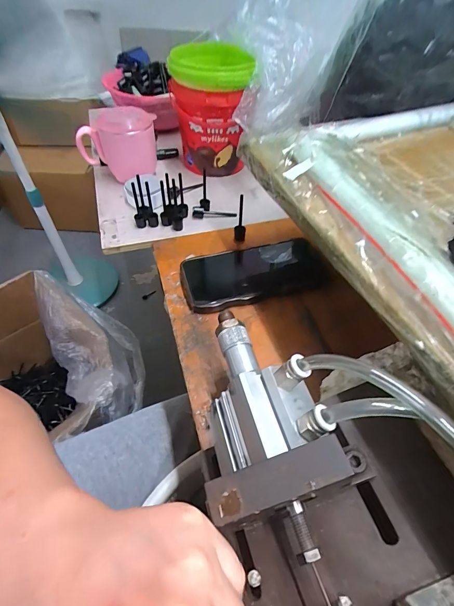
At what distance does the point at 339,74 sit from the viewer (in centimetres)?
37.6

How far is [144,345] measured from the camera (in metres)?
1.092

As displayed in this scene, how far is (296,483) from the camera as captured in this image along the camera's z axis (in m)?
0.150

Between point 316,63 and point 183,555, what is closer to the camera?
point 183,555

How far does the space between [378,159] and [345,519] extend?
28.7 cm

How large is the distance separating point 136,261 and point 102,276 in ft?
0.616

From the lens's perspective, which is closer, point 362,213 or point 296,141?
point 362,213

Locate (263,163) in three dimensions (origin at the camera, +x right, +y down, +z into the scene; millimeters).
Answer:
(33, -128, 295)

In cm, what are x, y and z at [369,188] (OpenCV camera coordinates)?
(10.8, -8.7, 24.2)

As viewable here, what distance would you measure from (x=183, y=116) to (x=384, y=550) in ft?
1.776

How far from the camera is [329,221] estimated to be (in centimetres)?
23.0

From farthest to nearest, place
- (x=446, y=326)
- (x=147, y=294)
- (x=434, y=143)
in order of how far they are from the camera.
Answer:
(x=147, y=294) → (x=434, y=143) → (x=446, y=326)

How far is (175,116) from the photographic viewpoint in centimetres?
58.4

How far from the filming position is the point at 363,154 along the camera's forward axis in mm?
287

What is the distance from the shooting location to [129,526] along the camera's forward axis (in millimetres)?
134

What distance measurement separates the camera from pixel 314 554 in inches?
6.34

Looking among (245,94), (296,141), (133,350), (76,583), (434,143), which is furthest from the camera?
(133,350)

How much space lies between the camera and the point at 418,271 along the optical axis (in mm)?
180

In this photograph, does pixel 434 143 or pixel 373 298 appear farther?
pixel 434 143

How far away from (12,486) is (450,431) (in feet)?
0.712

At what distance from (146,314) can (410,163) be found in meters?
1.060

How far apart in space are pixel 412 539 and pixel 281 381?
11.2 cm

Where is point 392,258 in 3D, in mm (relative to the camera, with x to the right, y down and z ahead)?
(99, -27, 192)
